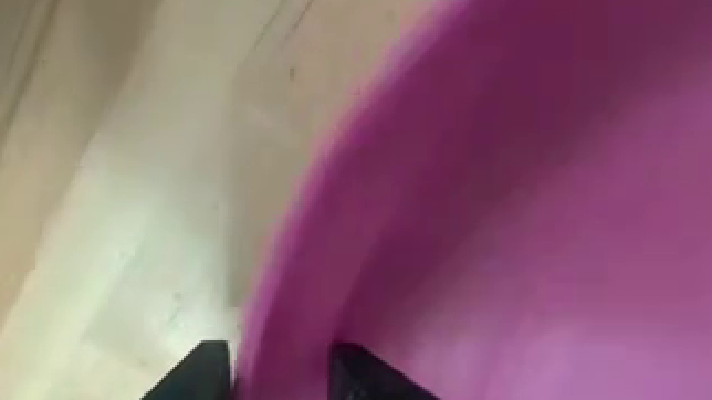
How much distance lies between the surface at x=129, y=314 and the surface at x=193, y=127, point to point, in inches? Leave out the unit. 1.4
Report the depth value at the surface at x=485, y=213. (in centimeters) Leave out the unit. 10.7
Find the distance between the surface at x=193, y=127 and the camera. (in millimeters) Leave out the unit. 100
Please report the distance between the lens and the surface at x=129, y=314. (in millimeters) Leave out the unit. 115
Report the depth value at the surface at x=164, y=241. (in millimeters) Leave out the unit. 109
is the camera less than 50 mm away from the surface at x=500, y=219 no
